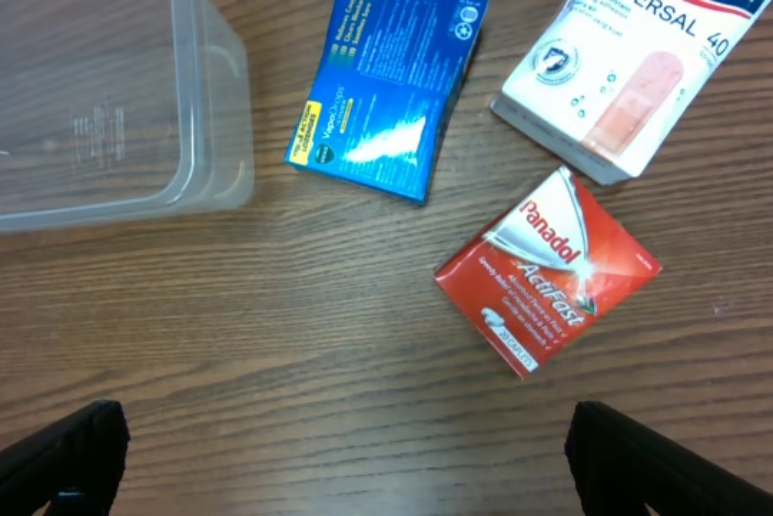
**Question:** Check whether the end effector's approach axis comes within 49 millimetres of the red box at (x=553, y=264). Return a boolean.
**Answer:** false

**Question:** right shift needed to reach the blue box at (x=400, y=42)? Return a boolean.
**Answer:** true

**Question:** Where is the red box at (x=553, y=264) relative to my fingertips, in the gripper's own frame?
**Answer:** right by 107 millimetres, down by 30 millimetres and forward by 140 millimetres

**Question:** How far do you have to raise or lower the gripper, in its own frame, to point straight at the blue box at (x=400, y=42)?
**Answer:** up by 72 millimetres

